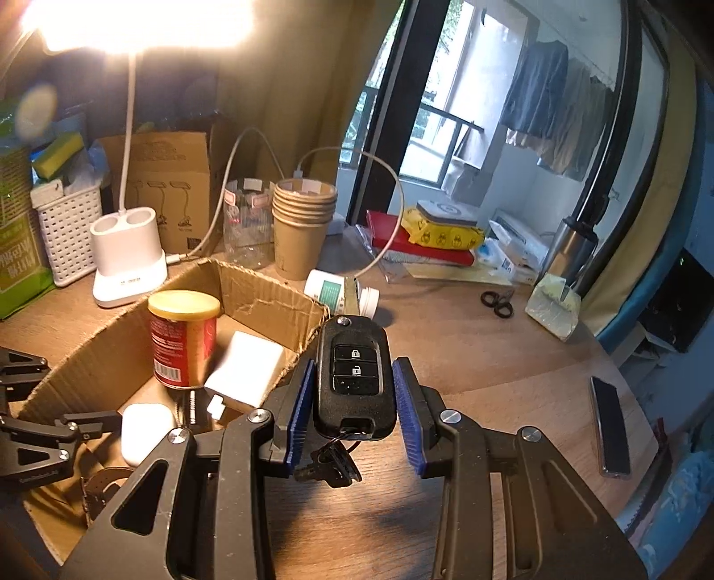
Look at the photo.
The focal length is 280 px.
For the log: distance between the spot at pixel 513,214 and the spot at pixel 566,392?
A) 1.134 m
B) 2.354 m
B) 2.354 m
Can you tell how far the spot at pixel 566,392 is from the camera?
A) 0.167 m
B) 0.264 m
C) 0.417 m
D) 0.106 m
B) 0.264 m
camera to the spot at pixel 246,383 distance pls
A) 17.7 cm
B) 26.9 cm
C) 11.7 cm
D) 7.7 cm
A) 17.7 cm
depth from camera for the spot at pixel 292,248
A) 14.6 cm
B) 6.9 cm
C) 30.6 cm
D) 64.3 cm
C) 30.6 cm
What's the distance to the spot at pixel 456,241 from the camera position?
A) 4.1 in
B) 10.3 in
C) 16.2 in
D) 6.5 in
C) 16.2 in
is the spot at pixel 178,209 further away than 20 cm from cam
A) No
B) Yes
B) Yes
